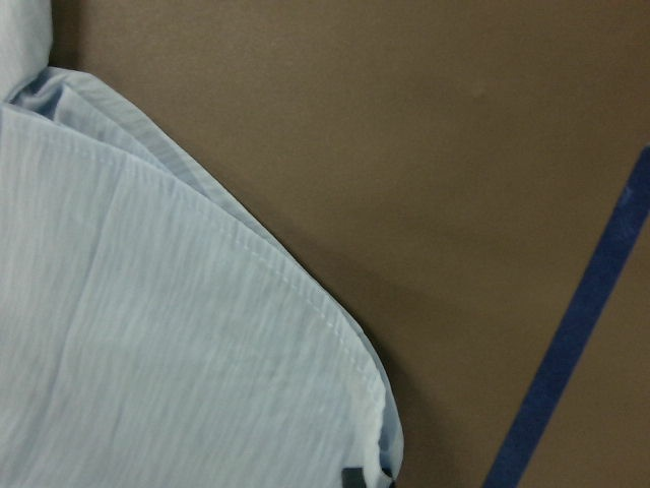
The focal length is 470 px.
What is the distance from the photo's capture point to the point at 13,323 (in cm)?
19.9

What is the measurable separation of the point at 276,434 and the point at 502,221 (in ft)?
0.36

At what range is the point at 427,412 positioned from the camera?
16.2 cm

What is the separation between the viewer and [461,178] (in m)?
0.16

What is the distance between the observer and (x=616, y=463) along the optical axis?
145 millimetres

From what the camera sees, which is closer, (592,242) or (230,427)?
(592,242)

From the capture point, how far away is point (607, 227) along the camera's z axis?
0.14 m

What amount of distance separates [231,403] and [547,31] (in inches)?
6.68

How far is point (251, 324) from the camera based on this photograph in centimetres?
17.6

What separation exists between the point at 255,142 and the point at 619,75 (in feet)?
0.40

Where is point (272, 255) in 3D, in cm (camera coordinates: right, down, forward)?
(-2.0, 0.5, 17.2)

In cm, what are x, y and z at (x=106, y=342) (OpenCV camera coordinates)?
(-8.9, 4.0, 19.0)

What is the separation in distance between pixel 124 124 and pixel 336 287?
0.11 m

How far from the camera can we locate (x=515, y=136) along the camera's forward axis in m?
0.15

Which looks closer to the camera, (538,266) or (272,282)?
(538,266)

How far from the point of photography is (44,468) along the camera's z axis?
0.20 m

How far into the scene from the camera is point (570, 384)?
0.15 m

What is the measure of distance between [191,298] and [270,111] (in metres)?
0.08

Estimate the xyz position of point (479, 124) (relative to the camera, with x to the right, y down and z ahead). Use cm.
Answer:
(5.1, -3.9, 15.5)

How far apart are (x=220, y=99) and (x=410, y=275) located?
9.6cm
